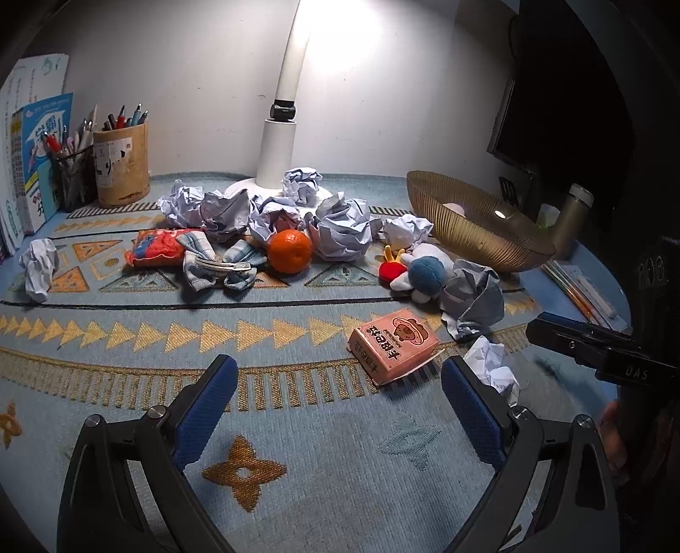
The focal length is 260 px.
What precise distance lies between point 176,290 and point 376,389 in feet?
0.586

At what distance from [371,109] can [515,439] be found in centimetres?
48.0

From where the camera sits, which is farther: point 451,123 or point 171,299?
point 451,123

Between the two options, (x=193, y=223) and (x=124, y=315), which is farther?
(x=193, y=223)

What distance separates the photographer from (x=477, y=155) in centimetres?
47.9

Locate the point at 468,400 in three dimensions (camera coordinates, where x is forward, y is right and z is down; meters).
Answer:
(0.080, 0.048, 0.042)

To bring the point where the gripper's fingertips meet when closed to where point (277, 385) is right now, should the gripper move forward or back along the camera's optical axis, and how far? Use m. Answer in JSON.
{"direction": "forward", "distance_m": 0.022}

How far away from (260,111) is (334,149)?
147 mm

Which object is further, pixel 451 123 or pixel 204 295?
pixel 451 123

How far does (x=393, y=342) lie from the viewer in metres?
0.173

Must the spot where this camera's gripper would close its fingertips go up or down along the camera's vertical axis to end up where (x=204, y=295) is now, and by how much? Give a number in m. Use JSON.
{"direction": "up", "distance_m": 0.026}

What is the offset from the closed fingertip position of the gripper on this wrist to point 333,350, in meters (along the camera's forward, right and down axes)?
(0.053, -0.002, 0.013)

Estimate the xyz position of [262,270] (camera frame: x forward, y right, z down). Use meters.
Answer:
(0.237, -0.070, -0.013)

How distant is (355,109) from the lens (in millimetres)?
377

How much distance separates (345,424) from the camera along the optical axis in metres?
0.141

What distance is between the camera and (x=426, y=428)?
0.477 ft

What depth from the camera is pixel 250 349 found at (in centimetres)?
16.9

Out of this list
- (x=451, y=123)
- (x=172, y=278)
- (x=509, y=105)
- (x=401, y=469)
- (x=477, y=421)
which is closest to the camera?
(x=477, y=421)

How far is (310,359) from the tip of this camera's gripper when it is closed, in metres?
0.050

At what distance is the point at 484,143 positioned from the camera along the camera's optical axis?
0.461 meters

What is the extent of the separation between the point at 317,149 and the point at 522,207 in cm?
44.3

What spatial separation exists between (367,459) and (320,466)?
0.028 metres

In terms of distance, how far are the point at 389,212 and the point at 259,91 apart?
29.7 cm

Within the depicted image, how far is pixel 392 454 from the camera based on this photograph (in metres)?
0.129

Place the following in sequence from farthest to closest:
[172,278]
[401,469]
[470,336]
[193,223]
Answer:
1. [193,223]
2. [470,336]
3. [172,278]
4. [401,469]

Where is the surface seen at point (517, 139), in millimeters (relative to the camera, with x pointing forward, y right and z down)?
(350, 342, -273)

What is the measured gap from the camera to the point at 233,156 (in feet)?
1.240
